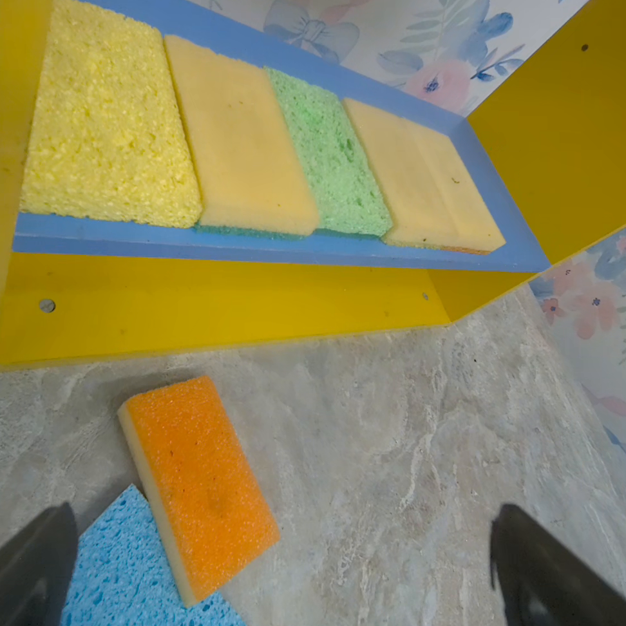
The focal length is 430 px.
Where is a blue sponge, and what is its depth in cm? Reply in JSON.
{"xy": [127, 615], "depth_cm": 23.6}
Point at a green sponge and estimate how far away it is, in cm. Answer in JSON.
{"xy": [333, 161], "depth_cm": 28.2}
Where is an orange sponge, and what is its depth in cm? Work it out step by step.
Position in the image: (208, 505)
Edge pixels: (150, 505), (251, 470)
Apparent size = √((251 − 150)² + (505 − 470)²) = 107 px
Real size ≈ 6.9 cm
Distance from the camera = focal length × real size ÷ apparent size = 430 × 6.9 ÷ 107 = 27.7 cm
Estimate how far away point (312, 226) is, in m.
0.244
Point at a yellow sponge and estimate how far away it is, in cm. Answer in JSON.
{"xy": [109, 164], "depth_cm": 18.9}
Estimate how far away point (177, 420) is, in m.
0.290
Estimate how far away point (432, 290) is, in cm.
56.3
